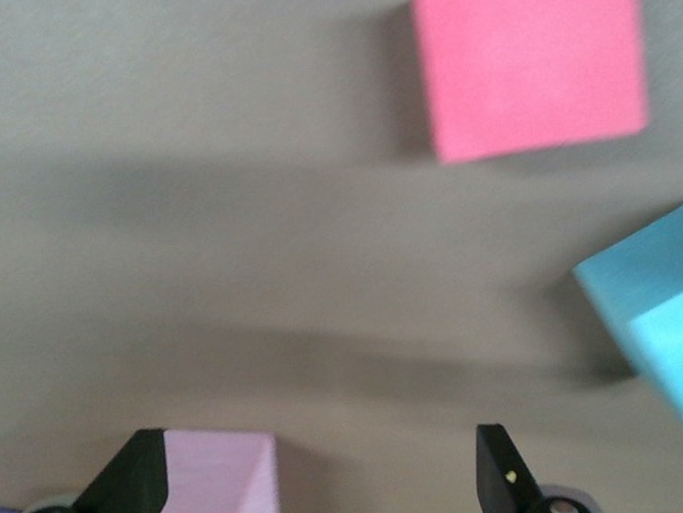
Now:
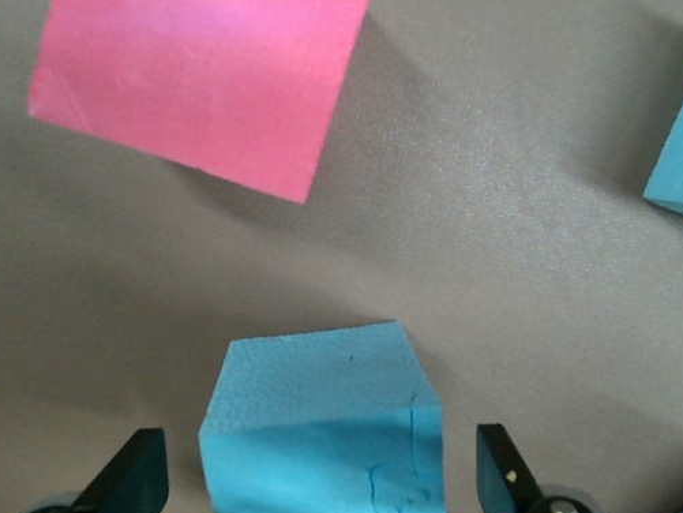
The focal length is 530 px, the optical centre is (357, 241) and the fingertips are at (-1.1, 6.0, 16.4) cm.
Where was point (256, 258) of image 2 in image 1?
[563, 198]
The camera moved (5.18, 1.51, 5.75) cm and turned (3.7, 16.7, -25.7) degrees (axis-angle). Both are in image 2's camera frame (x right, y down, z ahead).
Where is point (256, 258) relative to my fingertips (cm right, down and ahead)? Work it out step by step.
Match in image 1: (563, 198)
Lens distortion: small
With the camera's turn undone = (563, 198) rotated by (-3.7, -16.7, 25.7) degrees = (395, 288)
Shift in x = 395 - 256 = 139 px
Pixels from centre = 395 - 357 = 38 px
Depth = (focal length * move right - pixels from centre * move ahead) / shift = (530 * 5.18 - 38 * 5.75) / 139 = (2745.4 - 218.5) / 139 = 2526.9 / 139 = 18.2 cm
Right of the camera = (x - centre x) * depth / focal length = (256 - 357) * 18.2 / 530 = -3.5 cm
Down from the camera = (y - centre y) * depth / focal length = (258 - 241) * 18.2 / 530 = 0.6 cm
From the fingertips = (right, down, depth) - fingertips = (-3.5, 0.6, 18.2) - (-1.1, 6.0, 16.4) = (-2.4, -5.4, 1.8) cm
Between the fingers? no
